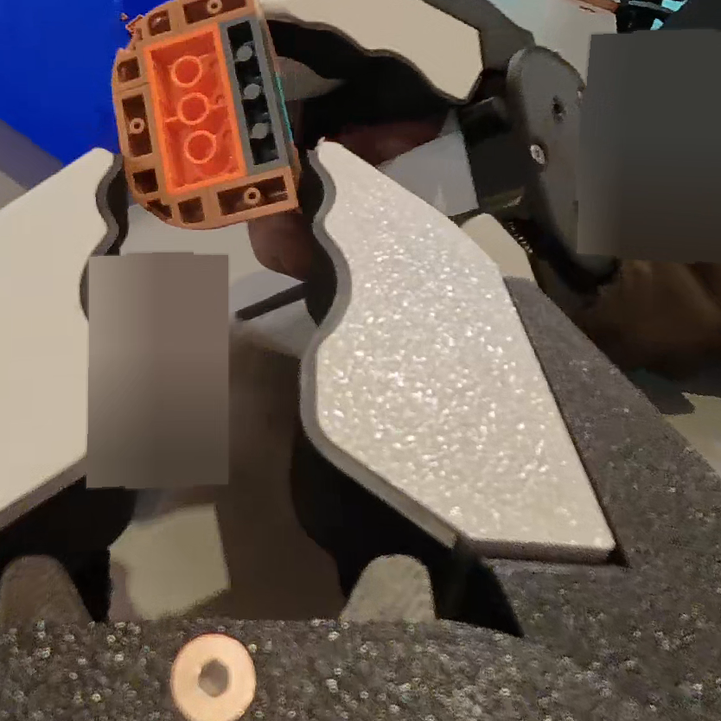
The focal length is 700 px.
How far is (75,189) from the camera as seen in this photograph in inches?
4.00

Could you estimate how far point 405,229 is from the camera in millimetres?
104

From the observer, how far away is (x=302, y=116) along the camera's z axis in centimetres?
20.8

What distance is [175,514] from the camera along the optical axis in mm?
221

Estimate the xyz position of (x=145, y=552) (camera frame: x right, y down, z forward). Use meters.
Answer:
(-0.064, 0.053, 0.209)

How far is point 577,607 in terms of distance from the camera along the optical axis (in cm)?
6.9

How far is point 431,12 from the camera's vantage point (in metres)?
0.183

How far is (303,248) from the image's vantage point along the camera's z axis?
0.240 metres

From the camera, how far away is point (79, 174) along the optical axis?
0.343 feet

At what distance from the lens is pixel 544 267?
0.210 metres
